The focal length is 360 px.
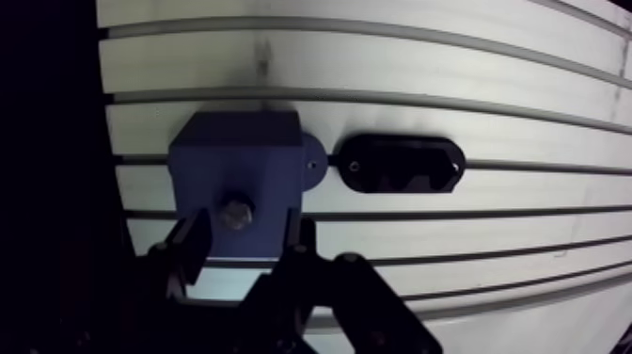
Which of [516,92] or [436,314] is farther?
[436,314]

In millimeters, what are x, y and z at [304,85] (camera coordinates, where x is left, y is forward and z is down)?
(6, 244, -70)

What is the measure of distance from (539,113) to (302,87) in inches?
8.42

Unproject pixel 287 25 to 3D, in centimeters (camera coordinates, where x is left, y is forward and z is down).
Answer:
(1.7, 23.1, -11.0)

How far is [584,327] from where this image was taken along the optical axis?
1.379 ft

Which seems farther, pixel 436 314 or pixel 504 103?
pixel 436 314

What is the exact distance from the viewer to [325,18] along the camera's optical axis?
0.738ft

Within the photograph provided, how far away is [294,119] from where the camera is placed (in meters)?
0.234

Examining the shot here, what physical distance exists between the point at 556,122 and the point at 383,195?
0.180m

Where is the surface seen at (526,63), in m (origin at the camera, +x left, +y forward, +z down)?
(-0.176, 0.246, -0.101)

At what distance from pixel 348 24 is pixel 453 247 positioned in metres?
0.222

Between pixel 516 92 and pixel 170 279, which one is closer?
pixel 170 279

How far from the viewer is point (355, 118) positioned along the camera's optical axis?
0.259m

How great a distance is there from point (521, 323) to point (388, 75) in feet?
1.184

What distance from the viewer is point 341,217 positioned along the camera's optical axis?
0.987 ft

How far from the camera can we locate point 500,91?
0.839ft

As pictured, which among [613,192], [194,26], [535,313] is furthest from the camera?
[535,313]

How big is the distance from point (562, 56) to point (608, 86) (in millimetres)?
78

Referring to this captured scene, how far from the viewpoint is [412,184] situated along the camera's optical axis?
9.59 inches

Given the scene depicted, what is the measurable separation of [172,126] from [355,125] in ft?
0.444

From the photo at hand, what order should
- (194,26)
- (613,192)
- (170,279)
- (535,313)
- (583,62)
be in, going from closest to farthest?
(170,279), (194,26), (583,62), (613,192), (535,313)

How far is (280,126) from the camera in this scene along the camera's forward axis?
0.720 ft

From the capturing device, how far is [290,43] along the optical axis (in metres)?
0.231
